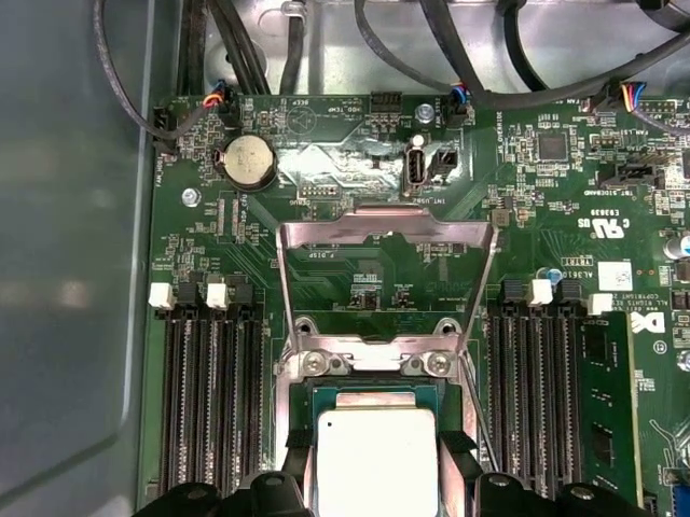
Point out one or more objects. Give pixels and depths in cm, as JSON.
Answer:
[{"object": "raised cpu cover", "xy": [345, 221], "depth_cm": 11.2}]

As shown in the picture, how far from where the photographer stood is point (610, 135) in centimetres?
17.3

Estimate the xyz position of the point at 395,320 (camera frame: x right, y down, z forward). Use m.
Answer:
(0.019, 0.022, 0.166)

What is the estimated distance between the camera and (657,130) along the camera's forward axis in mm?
173

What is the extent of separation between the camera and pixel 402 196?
0.171 meters

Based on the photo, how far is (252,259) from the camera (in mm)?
170

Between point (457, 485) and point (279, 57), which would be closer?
point (457, 485)

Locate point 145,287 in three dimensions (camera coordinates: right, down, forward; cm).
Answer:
(-7.9, 0.9, 16.8)

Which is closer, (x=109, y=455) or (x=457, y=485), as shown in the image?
(x=457, y=485)

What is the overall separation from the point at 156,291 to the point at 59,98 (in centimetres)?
6.6

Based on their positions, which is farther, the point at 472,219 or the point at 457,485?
the point at 472,219

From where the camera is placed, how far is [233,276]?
0.168 m

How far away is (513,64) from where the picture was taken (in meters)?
0.184

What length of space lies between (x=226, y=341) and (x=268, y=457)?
4.6 cm

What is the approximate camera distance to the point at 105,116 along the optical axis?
0.144 metres

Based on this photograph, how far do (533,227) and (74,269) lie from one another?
16.3 cm

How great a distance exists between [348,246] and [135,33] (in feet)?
0.376

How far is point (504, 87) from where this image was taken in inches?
7.46
